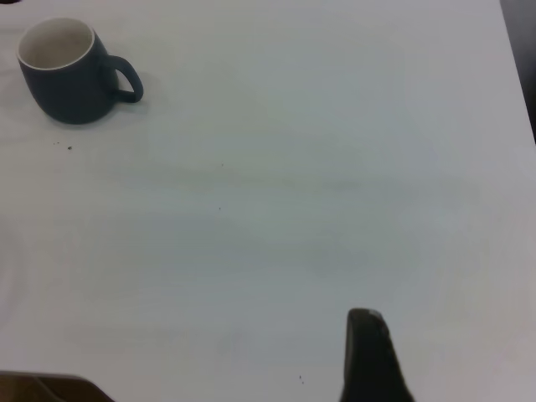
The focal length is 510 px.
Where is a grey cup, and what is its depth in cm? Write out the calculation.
Position in the image: (63, 75)
Opposite edges: (29, 89), (107, 53)
Apparent size = sqrt((107 - 29)^2 + (89 - 53)^2) = 86 px
Real size ≈ 9.0 cm
Depth = focal length * real size / apparent size = 510 * 9.0 / 86 = 53.4 cm
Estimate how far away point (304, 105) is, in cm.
59.7
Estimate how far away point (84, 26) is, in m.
0.542
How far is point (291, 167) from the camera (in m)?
0.555
